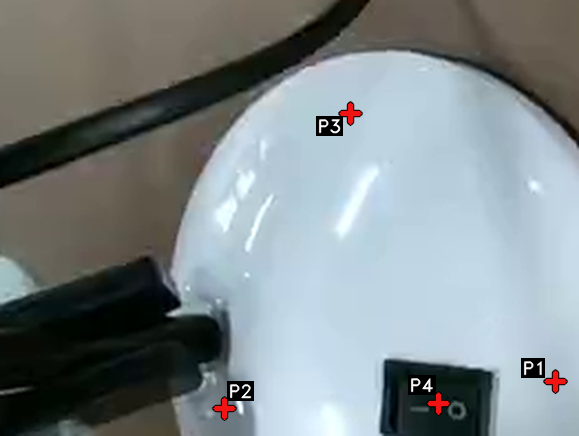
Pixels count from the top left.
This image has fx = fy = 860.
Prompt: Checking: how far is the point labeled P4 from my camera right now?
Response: It's roughly 18.0 cm from the lens.

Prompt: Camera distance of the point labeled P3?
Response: That's 19.5 cm.

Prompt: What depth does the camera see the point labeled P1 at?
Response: The point labeled P1 sits about 16.3 cm away.

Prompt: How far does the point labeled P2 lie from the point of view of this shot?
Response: 22.2 cm or so.

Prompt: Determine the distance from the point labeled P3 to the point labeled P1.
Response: About 7.5 cm.

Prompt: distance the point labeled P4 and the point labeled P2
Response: 6.4 cm

